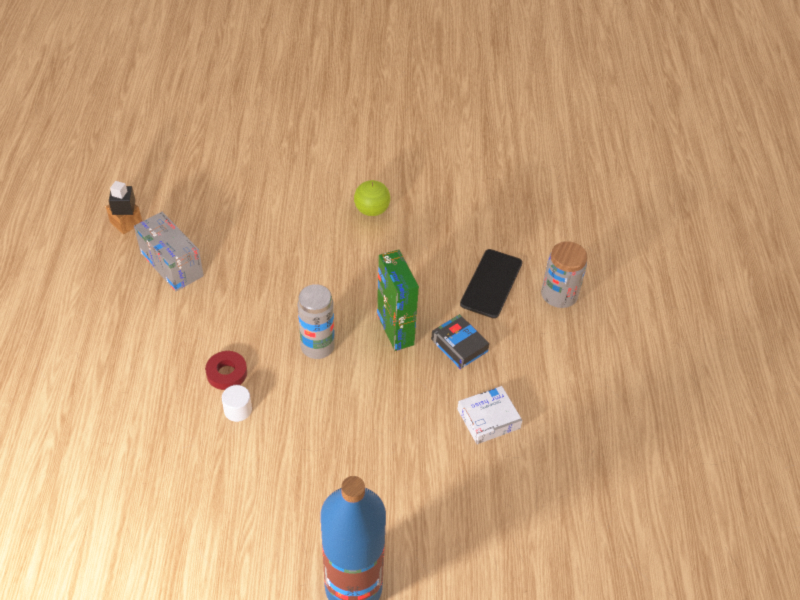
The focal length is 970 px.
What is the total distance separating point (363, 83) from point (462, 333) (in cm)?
77.4

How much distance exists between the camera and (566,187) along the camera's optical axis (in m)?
2.047

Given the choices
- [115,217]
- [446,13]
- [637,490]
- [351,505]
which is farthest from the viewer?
[446,13]

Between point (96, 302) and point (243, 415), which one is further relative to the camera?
point (96, 302)

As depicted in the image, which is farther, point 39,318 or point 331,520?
point 39,318

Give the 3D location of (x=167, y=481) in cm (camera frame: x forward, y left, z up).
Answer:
(157.4, 37.8, -29.5)

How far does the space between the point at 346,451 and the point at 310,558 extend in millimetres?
197

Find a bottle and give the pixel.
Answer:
(353, 542)

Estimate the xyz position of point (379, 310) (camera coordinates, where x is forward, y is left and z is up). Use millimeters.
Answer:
(1782, 38, -19)

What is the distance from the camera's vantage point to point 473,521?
5.079 ft

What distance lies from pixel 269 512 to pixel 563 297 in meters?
0.670

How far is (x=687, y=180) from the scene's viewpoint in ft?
6.804

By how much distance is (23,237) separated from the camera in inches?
74.92

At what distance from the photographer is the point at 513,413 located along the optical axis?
164.8cm

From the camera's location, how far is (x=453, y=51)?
2.335m

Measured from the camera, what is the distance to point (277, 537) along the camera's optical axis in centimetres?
151.9

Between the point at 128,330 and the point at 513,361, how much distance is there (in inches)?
27.71

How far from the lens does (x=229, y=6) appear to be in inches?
95.34
